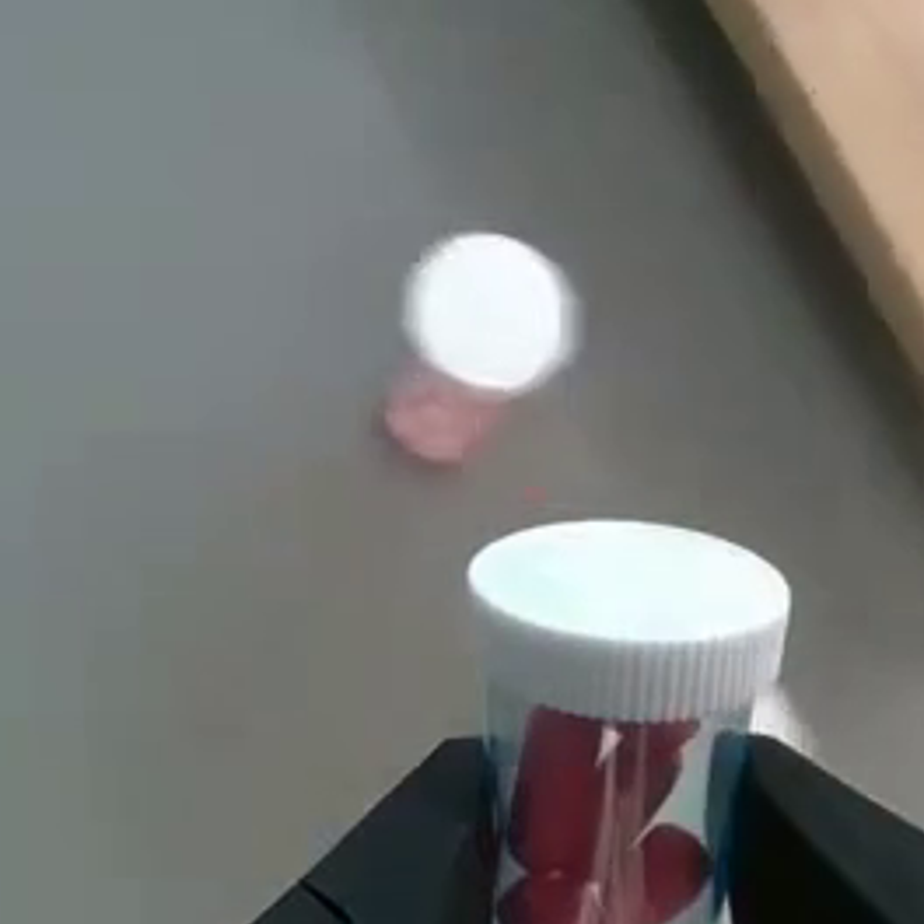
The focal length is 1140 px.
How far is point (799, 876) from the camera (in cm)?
8.6
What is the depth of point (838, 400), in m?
0.261
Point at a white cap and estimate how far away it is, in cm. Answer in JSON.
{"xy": [628, 610], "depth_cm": 9.4}
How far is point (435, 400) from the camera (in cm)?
20.7
